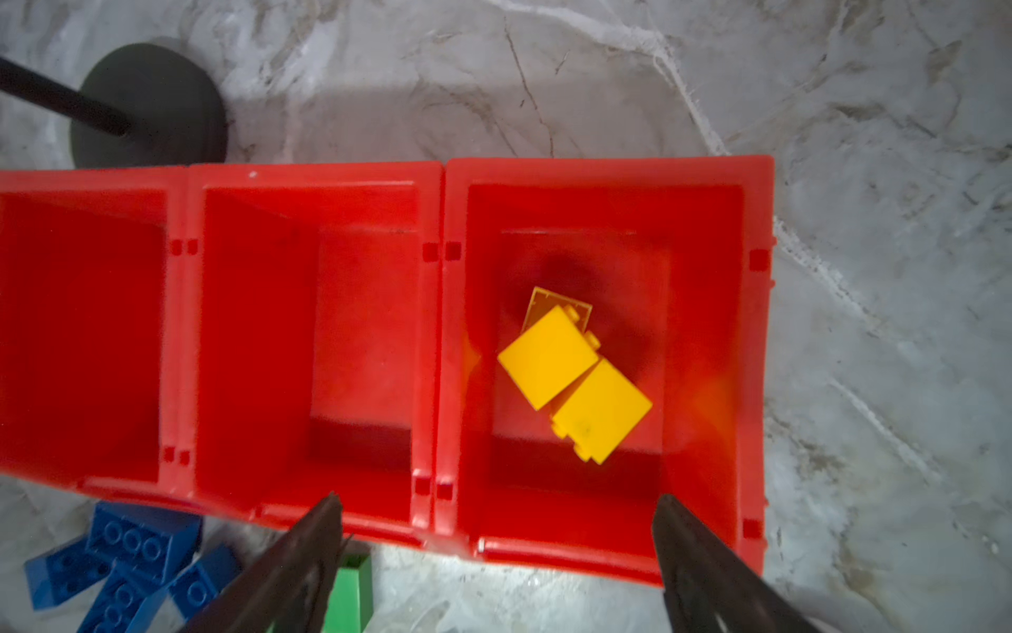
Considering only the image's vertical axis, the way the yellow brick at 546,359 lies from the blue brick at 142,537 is up.
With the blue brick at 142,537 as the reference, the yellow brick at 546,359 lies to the right in the picture.
